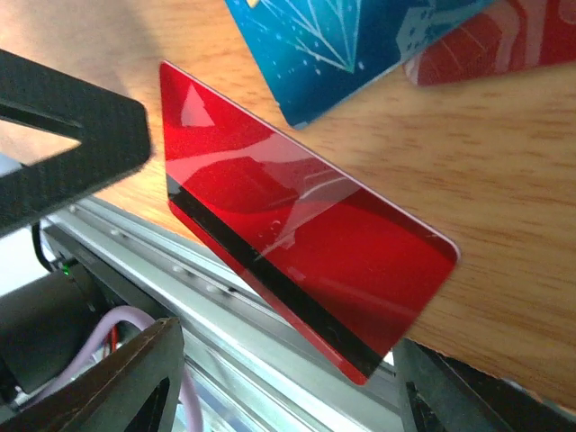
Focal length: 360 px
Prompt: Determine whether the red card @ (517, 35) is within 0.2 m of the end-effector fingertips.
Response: Yes

